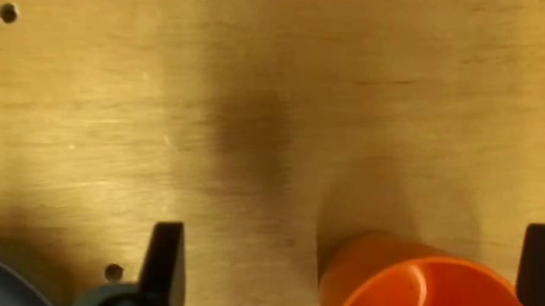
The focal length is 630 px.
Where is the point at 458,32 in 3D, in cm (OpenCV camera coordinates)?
(8.6, -5.6, 30.0)

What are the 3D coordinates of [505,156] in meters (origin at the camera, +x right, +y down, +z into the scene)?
(0.111, 0.002, 0.306)

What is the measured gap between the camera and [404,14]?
0.30 m

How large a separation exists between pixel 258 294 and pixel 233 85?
0.10 metres

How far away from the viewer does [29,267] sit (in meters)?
0.29

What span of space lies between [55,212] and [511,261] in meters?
0.22

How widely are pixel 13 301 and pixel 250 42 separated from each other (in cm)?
16.6

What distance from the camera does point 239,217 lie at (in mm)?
300

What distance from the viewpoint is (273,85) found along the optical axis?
29.6cm

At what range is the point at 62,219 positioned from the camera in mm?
294

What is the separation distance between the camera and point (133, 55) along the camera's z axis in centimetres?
29.0

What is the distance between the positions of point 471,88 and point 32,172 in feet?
0.69

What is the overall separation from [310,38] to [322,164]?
0.06 m

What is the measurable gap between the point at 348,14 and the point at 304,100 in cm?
4.4

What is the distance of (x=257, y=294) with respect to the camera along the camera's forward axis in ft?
1.00

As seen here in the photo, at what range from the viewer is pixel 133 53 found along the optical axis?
0.951ft

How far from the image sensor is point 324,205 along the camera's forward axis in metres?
0.30

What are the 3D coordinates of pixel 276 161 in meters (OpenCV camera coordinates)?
(0.002, 0.004, 0.299)
